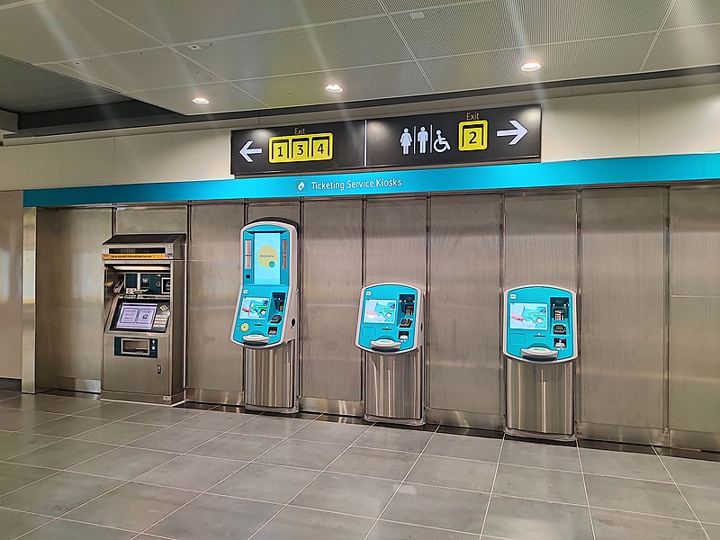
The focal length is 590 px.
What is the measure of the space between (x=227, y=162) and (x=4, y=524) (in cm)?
406

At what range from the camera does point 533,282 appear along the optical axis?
5.83 metres

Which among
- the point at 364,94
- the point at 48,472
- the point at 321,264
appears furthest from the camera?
the point at 321,264

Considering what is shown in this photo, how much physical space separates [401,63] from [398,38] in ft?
1.65

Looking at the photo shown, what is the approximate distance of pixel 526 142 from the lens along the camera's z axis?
5.46 metres

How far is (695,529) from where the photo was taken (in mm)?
3656

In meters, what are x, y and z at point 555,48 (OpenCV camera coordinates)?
(1.40, -1.58, 4.19)

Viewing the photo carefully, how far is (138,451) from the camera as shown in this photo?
16.8ft

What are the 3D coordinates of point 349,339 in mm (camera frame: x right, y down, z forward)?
(-114, 770, 6484)

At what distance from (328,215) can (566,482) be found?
362 centimetres

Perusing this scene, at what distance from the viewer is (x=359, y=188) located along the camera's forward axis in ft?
19.5

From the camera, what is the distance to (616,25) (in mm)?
3785

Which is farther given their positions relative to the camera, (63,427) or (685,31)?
(63,427)

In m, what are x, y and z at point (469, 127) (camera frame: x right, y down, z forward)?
(1.05, -1.37, 5.64)

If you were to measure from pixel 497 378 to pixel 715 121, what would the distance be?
9.98 feet

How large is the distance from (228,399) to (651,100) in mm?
5425

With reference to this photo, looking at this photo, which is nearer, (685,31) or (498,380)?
(685,31)

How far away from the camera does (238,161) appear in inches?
253

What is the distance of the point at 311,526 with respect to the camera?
11.9ft

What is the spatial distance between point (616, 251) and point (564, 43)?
90.3 inches

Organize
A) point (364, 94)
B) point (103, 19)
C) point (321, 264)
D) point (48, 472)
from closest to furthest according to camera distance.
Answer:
point (103, 19)
point (48, 472)
point (364, 94)
point (321, 264)

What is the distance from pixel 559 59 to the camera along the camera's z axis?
4.42 meters

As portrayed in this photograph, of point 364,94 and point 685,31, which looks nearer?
point 685,31
